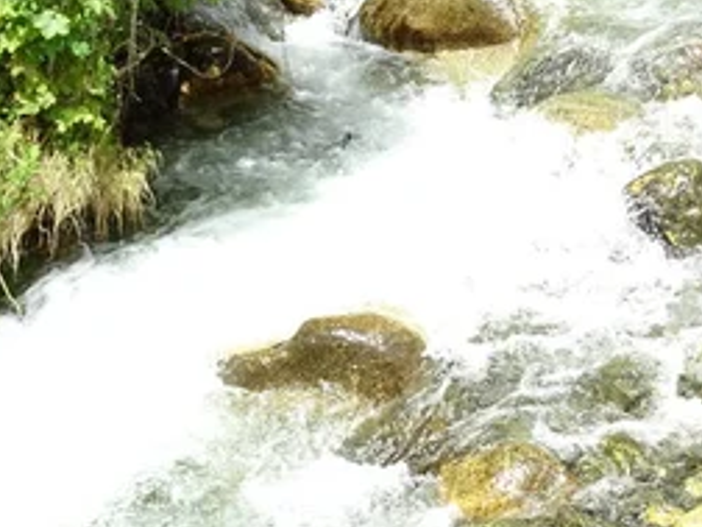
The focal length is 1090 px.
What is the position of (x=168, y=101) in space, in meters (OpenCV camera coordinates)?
(-1.24, -1.12, 7.54)

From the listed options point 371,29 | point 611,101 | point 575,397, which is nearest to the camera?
point 575,397

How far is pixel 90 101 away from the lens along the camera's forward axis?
5.92 metres

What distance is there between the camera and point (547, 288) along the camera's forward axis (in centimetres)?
587

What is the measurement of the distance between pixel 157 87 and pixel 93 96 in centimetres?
155

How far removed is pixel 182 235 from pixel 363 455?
2.24 m

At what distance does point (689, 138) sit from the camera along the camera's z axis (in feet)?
22.2

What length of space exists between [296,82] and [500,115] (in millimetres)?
1610

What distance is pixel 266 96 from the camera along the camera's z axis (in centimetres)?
794

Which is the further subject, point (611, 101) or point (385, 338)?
point (611, 101)

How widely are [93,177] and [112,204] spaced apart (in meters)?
0.24

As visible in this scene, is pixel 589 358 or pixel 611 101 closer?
pixel 589 358

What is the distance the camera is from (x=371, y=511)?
4.58m

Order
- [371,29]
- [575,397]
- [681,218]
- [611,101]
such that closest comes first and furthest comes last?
[575,397] → [681,218] → [611,101] → [371,29]

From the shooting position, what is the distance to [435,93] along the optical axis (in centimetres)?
791

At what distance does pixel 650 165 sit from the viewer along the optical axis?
6.64 m

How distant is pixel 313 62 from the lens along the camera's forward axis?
842cm

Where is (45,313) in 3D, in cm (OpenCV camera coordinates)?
(-158, 25, 593)

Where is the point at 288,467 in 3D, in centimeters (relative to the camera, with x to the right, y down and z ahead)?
(-26, 87, 488)

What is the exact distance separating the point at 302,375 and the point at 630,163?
267 cm

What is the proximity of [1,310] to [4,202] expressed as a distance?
2.01 feet

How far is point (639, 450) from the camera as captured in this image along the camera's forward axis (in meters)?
4.64

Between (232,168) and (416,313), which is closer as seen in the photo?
(416,313)
